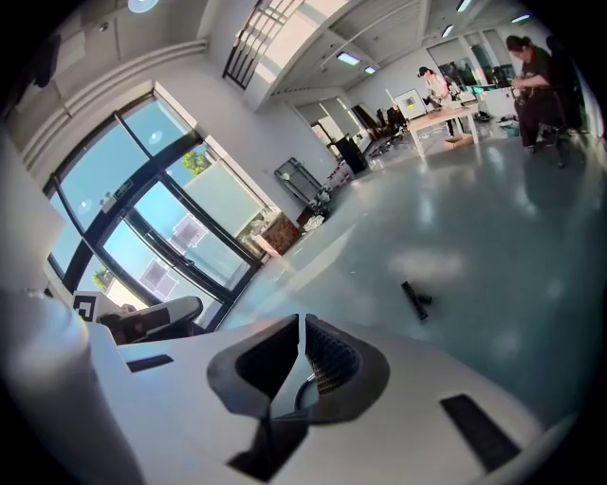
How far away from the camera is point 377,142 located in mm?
4622

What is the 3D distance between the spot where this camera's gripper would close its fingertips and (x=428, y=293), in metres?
0.90

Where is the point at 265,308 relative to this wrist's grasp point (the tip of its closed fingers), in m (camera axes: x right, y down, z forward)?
(-0.435, 0.696, 1.470)

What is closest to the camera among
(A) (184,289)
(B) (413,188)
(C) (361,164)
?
(B) (413,188)

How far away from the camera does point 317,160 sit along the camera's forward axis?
3.14 m

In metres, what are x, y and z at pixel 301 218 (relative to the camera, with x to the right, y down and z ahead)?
(-0.031, -0.521, 2.784)

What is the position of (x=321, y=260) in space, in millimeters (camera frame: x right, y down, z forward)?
(208, 175, 1528)

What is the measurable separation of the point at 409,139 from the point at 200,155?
15.390 ft

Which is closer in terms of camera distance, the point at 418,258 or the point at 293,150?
the point at 418,258

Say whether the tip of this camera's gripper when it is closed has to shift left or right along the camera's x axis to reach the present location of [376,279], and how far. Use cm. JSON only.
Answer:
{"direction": "right", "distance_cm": 52.4}

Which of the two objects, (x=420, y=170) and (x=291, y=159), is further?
(x=291, y=159)

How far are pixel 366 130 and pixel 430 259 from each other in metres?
7.05

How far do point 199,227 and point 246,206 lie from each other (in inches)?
35.30

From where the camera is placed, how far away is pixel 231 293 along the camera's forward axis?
2.24m

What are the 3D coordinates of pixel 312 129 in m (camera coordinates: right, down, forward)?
(0.256, -3.026, 3.144)

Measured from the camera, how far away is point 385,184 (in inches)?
68.34

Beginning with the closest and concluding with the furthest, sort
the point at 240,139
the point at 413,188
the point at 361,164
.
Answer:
the point at 413,188, the point at 240,139, the point at 361,164

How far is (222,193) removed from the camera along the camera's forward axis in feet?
7.29

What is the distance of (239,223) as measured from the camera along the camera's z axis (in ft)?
7.93

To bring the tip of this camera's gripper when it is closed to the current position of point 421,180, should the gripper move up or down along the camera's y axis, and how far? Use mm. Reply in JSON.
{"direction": "up", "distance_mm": 781}

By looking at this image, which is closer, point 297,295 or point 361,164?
point 297,295

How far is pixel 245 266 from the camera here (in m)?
2.44

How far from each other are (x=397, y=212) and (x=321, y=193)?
1786 millimetres

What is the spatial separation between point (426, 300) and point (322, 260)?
1.02m

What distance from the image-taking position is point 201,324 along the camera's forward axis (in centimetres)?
189.7

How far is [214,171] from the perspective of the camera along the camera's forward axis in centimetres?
212.9

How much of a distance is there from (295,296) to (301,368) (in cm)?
69.0
